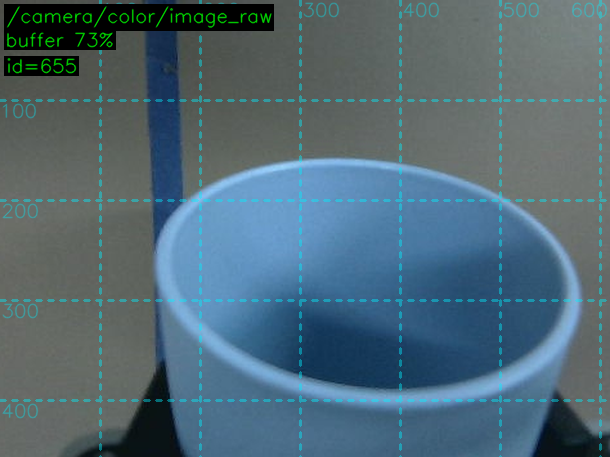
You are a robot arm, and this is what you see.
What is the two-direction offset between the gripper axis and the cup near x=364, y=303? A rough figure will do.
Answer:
right 0 inches / up 1 inch
